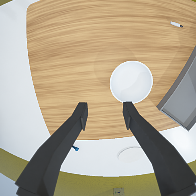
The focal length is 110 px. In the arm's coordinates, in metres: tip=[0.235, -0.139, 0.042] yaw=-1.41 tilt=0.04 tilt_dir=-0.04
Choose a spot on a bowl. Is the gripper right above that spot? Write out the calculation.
Bowl: pixel (131, 82)
Going straight down, the gripper lands at: (104, 83)
Error right in the picture ~ 0.058 m
Error up in the picture ~ 0.004 m
Picture right, in the arm's axes = (cos(yaw), sin(yaw)) = (cos(-1.41), sin(-1.41)) = (0.160, -0.987)
Picture up, in the arm's axes = (-sin(yaw), cos(yaw)) = (0.987, 0.160)
Move = error right * picture right + error up * picture up = 0.058 * (0.160, -0.987) + 0.004 * (0.987, 0.160) = (0.013, -0.057) m
Goal = tip + move = (0.235, -0.139) + (0.013, -0.057) = (0.248, -0.196) m
Distance to move = sqrt(0.013**2 + (-0.057)**2) = 0.058 m
Lined up (within 0.02 m)? 0.058 >= 0.02, so no
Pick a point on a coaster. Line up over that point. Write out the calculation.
Coaster: pixel (131, 154)
Going straight down, the gripper lands at: (104, 83)
Error right in the picture ~ 0.085 m
Error up in the picture ~ -0.249 m
Picture right, in the arm's axes = (cos(yaw), sin(yaw)) = (cos(-1.41), sin(-1.41)) = (0.160, -0.987)
Picture up, in the arm's axes = (-sin(yaw), cos(yaw)) = (0.987, 0.160)
Move = error right * picture right + error up * picture up = 0.085 * (0.160, -0.987) + (-0.249) * (0.987, 0.160) = (-0.232, -0.124) m
Goal = tip + move = (0.235, -0.139) + (-0.232, -0.124) = (0.003, -0.263) m
Distance to move = sqrt((-0.232)**2 + (-0.124)**2) = 0.263 m
Lined up already (within 0.02 m)? 0.263 >= 0.02, so no
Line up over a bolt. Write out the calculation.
Bolt: pixel (75, 148)
Going straight down, the gripper lands at: (104, 83)
Error right in the picture ~ -0.094 m
Error up in the picture ~ -0.203 m
Picture right, in the arm's axes = (cos(yaw), sin(yaw)) = (cos(-1.41), sin(-1.41)) = (0.160, -0.987)
Picture up, in the arm's axes = (-sin(yaw), cos(yaw)) = (0.987, 0.160)
Move = error right * picture right + error up * picture up = -0.094 * (0.160, -0.987) + (-0.203) * (0.987, 0.160) = (-0.215, 0.060) m
Goal = tip + move = (0.235, -0.139) + (-0.215, 0.060) = (0.020, -0.079) m
Distance to move = sqrt((-0.215)**2 + 0.060**2) = 0.223 m
Lined up already (within 0.02 m)? 0.223 >= 0.02, so no
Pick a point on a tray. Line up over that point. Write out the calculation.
Tray: pixel (187, 91)
Going straight down, the gripper lands at: (104, 83)
Error right in the picture ~ 0.235 m
Error up in the picture ~ -0.025 m
Picture right, in the arm's axes = (cos(yaw), sin(yaw)) = (cos(-1.41), sin(-1.41)) = (0.160, -0.987)
Picture up, in the arm's axes = (-sin(yaw), cos(yaw)) = (0.987, 0.160)
Move = error right * picture right + error up * picture up = 0.235 * (0.160, -0.987) + (-0.025) * (0.987, 0.160) = (0.013, -0.236) m
Goal = tip + move = (0.235, -0.139) + (0.013, -0.236) = (0.248, -0.375) m
Distance to move = sqrt(0.013**2 + (-0.236)**2) = 0.236 m
Lined up already (within 0.02 m)? 0.236 >= 0.02, so no
